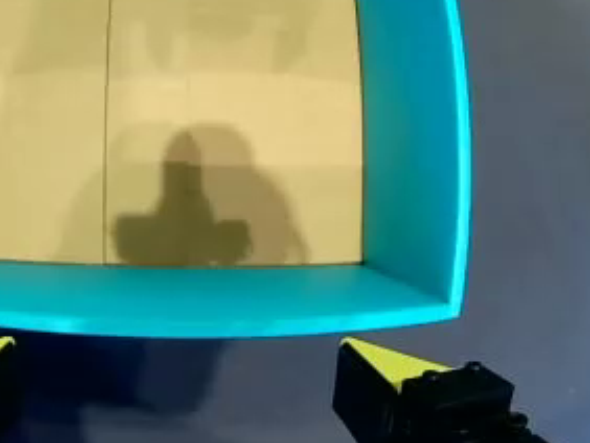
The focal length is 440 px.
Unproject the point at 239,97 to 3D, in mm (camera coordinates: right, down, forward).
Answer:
(-42, -98, 337)

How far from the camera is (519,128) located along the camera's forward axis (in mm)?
418

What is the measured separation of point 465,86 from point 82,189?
0.917 ft

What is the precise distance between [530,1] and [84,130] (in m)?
0.49

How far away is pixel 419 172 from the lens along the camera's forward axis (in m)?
0.28

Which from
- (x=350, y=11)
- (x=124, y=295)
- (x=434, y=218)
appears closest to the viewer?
(x=124, y=295)

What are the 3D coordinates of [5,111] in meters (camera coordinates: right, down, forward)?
(-0.227, -0.086, 0.288)

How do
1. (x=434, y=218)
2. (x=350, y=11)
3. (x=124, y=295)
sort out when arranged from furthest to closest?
(x=350, y=11), (x=434, y=218), (x=124, y=295)

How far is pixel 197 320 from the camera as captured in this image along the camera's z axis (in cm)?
21.3

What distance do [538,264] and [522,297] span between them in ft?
0.13

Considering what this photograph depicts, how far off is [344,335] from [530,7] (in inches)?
16.12

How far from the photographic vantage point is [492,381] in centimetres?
8.0

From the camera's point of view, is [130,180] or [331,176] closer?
[130,180]

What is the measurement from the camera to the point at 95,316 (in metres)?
0.20

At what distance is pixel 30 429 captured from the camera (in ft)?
1.05

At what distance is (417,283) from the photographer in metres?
0.29

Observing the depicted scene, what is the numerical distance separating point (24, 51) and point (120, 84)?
8.9cm

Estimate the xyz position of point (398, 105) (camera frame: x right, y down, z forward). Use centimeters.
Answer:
(7.7, -8.0, 30.6)

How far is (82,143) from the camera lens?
308 mm

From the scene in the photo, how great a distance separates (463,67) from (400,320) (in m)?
0.15

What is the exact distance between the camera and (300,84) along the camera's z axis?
1.145 ft

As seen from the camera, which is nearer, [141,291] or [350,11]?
[141,291]

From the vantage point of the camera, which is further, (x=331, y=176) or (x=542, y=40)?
(x=542, y=40)
